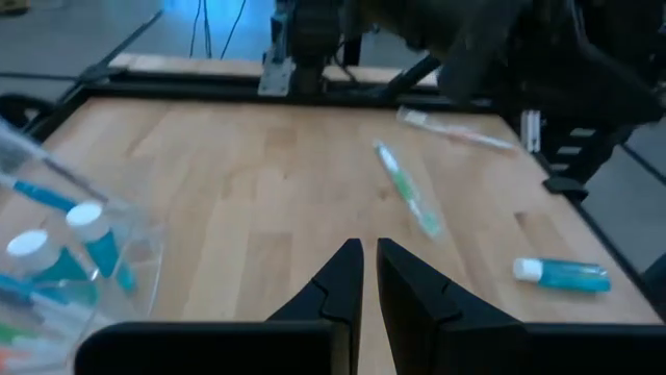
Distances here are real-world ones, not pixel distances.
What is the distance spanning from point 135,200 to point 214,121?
185 millimetres

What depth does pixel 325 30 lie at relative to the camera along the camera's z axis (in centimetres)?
51.2

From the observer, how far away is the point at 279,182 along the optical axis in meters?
0.43

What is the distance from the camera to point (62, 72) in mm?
2330

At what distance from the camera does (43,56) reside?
2.46 meters

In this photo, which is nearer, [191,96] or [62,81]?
[191,96]

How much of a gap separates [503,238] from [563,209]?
0.382 ft

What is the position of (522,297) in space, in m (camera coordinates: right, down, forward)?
(0.190, 0.108, 0.339)

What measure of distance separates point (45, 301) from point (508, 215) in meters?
0.46

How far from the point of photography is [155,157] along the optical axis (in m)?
0.45

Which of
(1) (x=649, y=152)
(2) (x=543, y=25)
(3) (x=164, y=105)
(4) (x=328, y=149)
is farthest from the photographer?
(1) (x=649, y=152)

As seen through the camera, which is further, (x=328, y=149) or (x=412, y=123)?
(x=412, y=123)

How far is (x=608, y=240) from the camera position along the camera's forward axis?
0.41 m

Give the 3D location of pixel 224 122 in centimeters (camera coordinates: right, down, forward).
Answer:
(-17.4, -10.7, 52.6)

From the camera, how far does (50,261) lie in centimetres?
23.5

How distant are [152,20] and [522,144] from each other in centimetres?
368.6

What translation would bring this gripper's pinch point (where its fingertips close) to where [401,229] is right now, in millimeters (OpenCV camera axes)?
(66, 26, 284)

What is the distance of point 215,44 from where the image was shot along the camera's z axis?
277.3cm

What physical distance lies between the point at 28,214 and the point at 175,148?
175mm

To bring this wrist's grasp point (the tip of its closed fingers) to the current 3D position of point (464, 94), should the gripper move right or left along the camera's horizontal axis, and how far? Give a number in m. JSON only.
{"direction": "right", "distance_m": 0.050}

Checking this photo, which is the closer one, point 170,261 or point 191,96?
point 170,261

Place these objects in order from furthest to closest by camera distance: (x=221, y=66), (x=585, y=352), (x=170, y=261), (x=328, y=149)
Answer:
(x=221, y=66) → (x=328, y=149) → (x=170, y=261) → (x=585, y=352)

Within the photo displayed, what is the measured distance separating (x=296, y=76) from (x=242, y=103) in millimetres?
102

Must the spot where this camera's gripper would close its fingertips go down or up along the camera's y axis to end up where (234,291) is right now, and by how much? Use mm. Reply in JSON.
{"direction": "down", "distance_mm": 76}

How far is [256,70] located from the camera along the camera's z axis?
0.65 m

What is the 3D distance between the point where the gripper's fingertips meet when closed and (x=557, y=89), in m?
0.14

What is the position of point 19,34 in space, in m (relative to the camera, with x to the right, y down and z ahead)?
(-2.518, -1.242, 2.665)
